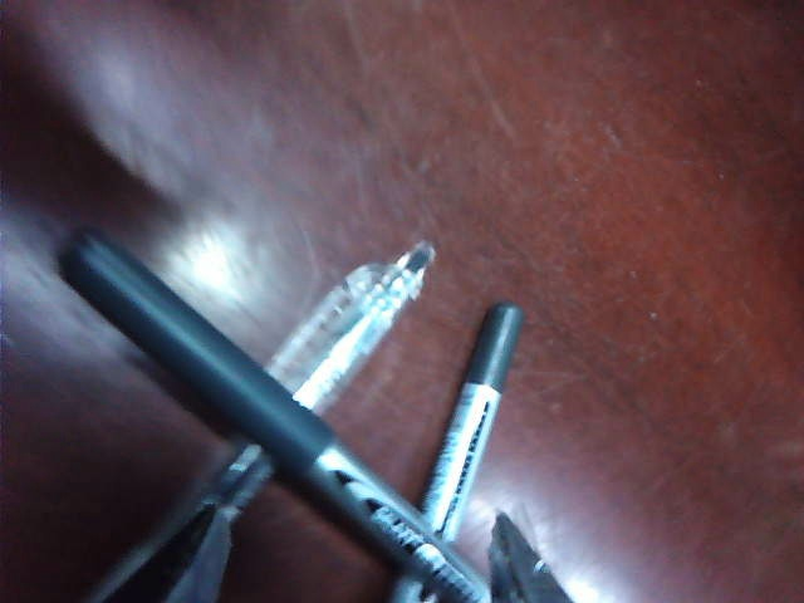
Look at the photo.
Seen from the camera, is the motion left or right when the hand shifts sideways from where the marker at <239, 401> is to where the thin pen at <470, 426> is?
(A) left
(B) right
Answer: B
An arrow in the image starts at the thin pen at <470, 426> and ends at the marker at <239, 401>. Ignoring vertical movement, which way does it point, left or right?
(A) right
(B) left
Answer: B
